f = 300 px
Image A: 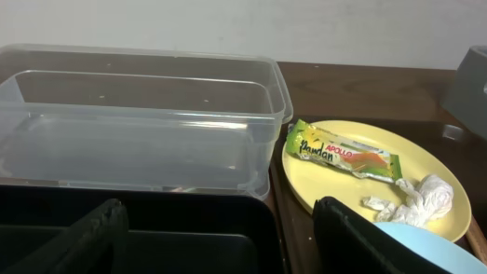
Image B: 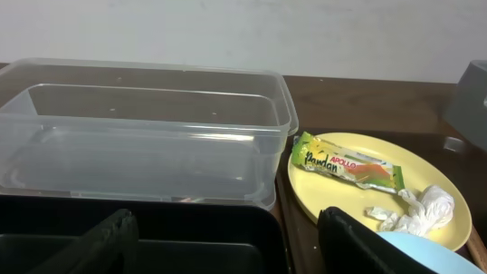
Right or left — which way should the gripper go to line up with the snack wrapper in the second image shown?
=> Right.
